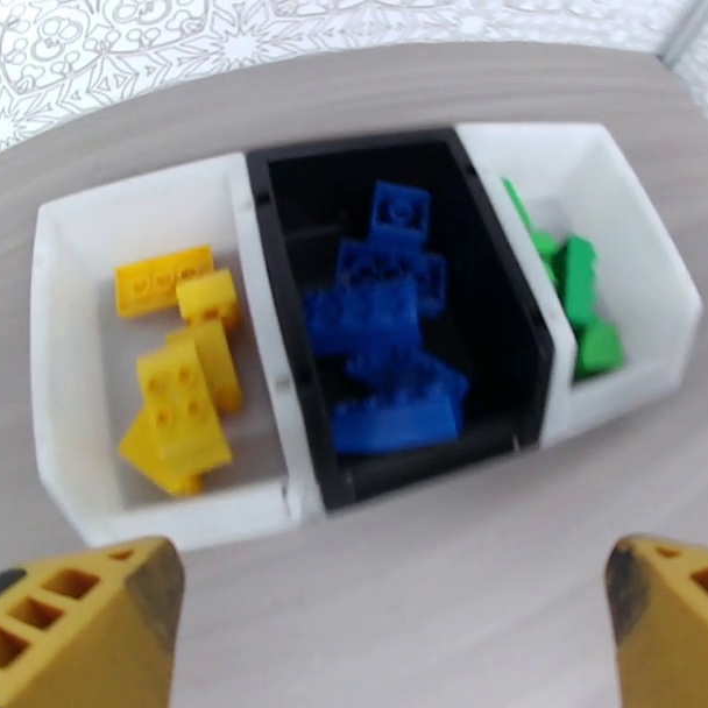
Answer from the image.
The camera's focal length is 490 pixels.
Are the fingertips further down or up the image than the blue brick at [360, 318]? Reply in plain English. The fingertips are further down in the image.
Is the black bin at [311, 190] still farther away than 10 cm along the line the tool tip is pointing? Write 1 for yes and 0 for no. 1
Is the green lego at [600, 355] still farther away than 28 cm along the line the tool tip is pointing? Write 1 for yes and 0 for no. 0
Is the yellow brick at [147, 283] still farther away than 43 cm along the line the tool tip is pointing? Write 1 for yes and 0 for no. 0
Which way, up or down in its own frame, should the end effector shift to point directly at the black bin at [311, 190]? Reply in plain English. In the gripper's frame, the vertical direction toward the black bin at [311, 190] is up.
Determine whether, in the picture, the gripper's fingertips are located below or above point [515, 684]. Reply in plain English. In the picture, the gripper's fingertips are above point [515, 684].
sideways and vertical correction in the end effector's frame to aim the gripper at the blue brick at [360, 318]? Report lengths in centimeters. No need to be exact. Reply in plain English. To line the gripper up with the blue brick at [360, 318] in its own frame, it should move 1 cm to the left and 2 cm down.
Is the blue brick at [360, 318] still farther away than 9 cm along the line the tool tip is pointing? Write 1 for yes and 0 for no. 1
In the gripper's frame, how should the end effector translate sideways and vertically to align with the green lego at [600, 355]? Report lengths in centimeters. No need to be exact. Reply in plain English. In the end effector's frame, pointing the fingers straight at the green lego at [600, 355] calls for a shift of 13 cm to the right and 5 cm down.
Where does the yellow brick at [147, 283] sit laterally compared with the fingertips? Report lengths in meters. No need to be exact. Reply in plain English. The left/right displacement of the yellow brick at [147, 283] relative to the tool tip is 0.14 m to the left.
